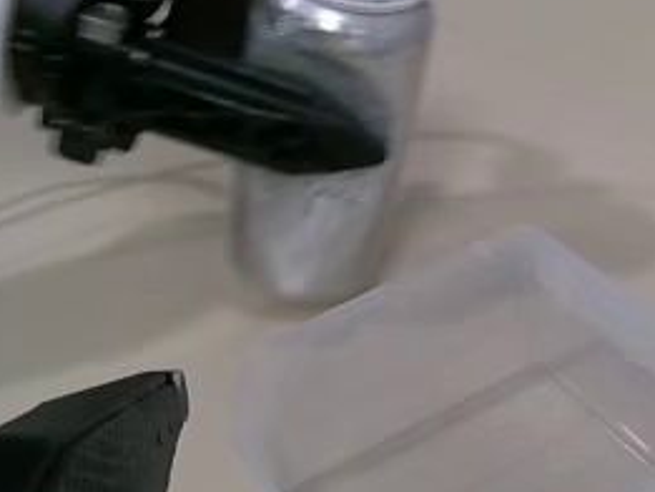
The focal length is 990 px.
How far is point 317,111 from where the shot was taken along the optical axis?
293 millimetres

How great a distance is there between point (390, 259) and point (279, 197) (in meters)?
0.07

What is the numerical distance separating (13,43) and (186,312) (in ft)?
0.40

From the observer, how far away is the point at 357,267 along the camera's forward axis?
0.34 metres

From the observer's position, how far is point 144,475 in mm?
93

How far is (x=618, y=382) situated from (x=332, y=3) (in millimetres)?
141

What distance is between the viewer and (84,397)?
9.0 cm

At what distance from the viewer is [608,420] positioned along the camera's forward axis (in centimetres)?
28.7

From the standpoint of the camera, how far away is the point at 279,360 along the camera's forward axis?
0.29m

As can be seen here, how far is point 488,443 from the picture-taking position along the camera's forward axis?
11.38 inches

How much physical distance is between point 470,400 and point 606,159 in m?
0.16

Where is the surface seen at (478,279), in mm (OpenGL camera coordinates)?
(46, -10, -306)

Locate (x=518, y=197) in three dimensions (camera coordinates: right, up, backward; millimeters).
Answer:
(76, 20, -400)

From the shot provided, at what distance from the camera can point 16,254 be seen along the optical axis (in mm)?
422

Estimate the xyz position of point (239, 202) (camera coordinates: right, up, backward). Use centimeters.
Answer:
(-2.9, 1.5, -33.4)

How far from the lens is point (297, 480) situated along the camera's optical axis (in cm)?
29.3
